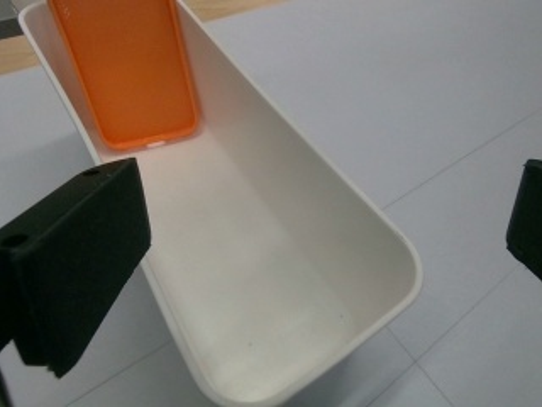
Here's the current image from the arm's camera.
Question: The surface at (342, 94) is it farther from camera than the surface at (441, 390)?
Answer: Yes.

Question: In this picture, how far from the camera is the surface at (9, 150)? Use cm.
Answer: 30.0 cm.

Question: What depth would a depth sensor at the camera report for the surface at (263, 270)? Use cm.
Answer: 24.3 cm.

